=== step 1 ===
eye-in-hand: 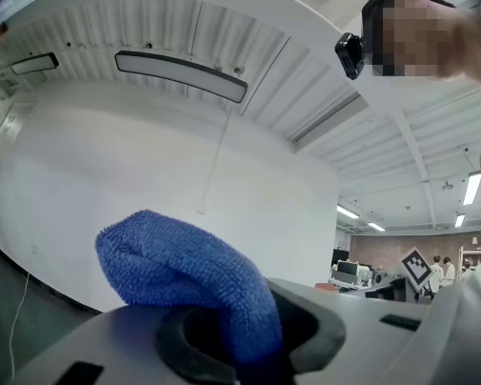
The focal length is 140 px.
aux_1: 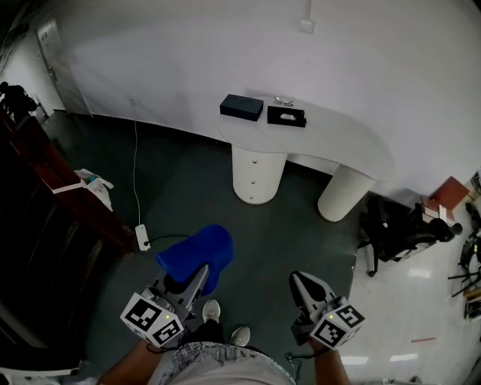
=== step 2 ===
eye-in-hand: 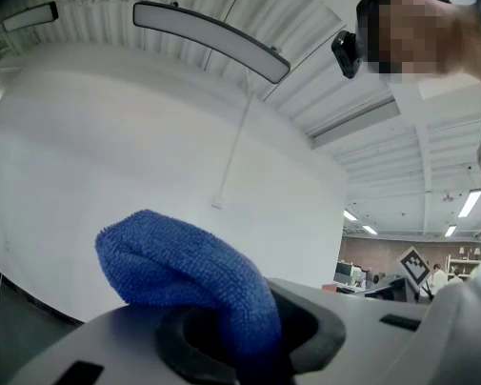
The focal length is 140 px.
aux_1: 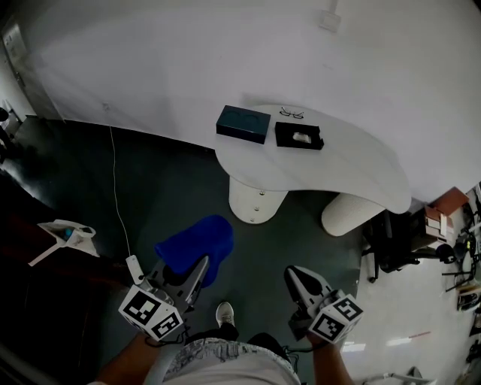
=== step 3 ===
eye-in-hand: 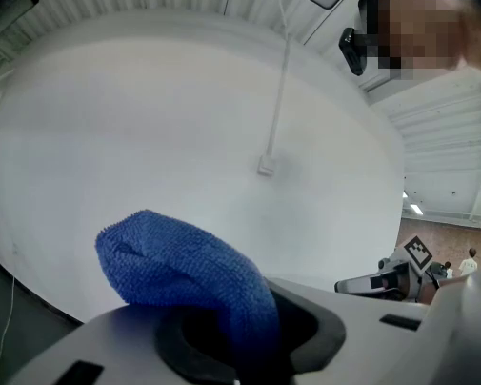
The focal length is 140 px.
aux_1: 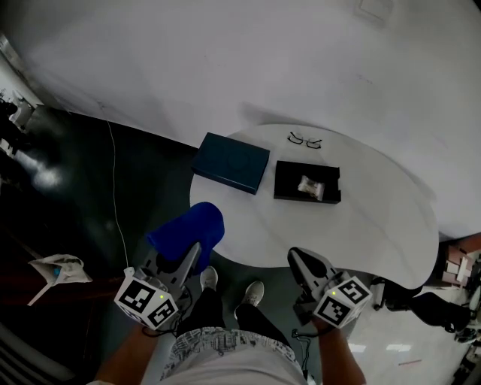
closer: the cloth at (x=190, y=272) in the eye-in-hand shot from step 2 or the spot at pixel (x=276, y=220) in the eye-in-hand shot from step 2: cloth at (x=190, y=272) in the eye-in-hand shot from step 2
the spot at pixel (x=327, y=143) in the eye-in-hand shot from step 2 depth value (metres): 1.56
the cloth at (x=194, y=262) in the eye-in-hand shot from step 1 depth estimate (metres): 0.06
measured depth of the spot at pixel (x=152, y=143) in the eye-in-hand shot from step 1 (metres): 1.28
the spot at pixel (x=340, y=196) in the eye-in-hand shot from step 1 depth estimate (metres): 2.98
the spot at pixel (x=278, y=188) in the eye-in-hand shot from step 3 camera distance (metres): 0.76
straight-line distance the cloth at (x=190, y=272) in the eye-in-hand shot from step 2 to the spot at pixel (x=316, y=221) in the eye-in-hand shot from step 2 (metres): 1.82
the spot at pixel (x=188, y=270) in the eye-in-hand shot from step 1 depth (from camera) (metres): 0.06
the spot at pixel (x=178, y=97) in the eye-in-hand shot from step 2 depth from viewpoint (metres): 1.08
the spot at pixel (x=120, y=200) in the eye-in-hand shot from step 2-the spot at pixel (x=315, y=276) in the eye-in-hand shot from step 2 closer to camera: spot at pixel (x=120, y=200) in the eye-in-hand shot from step 2
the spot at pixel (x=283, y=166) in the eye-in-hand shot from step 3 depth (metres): 0.77
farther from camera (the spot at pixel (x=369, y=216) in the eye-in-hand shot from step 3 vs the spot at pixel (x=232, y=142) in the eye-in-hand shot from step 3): spot at pixel (x=369, y=216) in the eye-in-hand shot from step 3
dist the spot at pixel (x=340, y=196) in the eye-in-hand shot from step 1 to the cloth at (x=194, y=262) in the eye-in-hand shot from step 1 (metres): 3.76
